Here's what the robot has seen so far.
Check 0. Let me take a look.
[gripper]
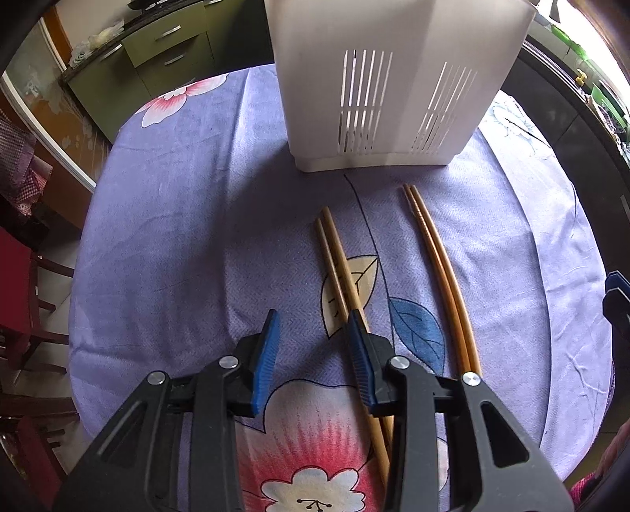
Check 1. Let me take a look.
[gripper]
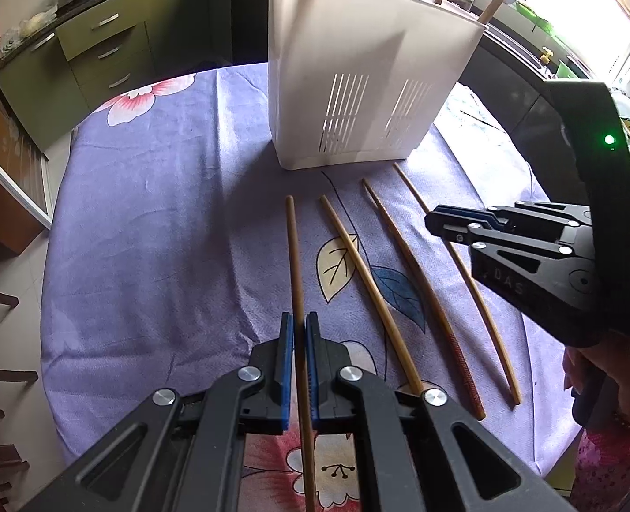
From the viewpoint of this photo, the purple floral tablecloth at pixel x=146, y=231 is 18.3 cm away.
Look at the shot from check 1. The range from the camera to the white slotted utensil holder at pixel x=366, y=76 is 14.4 cm.
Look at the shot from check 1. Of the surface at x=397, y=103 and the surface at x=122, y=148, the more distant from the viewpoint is the surface at x=122, y=148.
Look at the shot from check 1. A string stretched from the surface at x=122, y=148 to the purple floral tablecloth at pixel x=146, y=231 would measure 11.7 cm.
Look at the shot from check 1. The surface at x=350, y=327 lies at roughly 17.9 cm from the camera.
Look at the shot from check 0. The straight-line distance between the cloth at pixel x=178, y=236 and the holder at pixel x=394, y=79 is 17.1 cm.
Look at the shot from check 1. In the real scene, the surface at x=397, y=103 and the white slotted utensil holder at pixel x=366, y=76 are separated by 4.0 cm, point to point.
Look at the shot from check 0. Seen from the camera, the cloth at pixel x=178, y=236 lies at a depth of 15.6 cm.
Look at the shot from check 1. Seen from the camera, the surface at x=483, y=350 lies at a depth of 18.5 cm.
